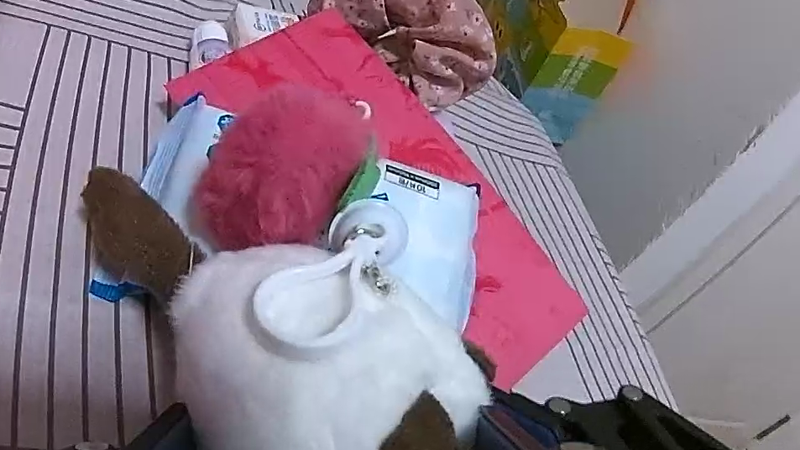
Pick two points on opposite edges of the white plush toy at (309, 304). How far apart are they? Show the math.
Actual size ≈ 5.9 cm
Opposite edges: (186, 406), (381, 246)
Apparent size = √((381 − 186)² + (406 − 246)²) = 252 px
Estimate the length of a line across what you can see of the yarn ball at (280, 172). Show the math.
Actual size ≈ 3.5 cm
Opposite edges: (220, 139), (336, 204)
Apparent size = √((336 − 220)² + (204 − 139)²) = 133 px
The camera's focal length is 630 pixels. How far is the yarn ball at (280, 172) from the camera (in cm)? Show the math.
Distance = focal length × actual size / apparent size = 630 × 3.5 / 133 = 16.6 cm
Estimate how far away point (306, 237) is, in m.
0.154
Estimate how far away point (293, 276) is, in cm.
13.9
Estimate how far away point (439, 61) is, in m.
0.272
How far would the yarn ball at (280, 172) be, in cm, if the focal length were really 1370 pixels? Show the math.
Distance = focal length × actual size / apparent size = 1370 × 3.5 / 133 = 36.1 cm
